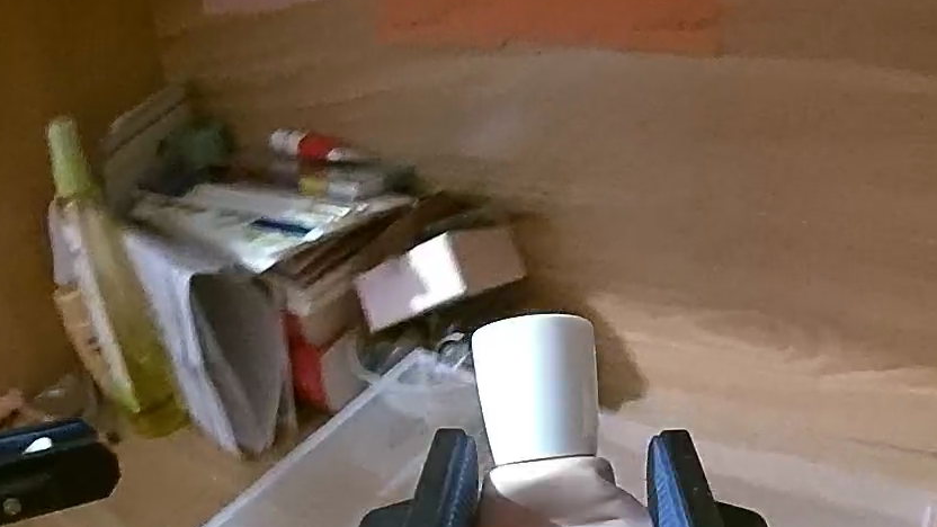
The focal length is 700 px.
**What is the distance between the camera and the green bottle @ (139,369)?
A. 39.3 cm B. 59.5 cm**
A. 39.3 cm

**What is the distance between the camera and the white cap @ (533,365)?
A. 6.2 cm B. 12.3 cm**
B. 12.3 cm

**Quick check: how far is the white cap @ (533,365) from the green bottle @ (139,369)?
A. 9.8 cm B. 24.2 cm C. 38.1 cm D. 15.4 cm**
C. 38.1 cm

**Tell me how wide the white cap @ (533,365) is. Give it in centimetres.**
2.2 cm

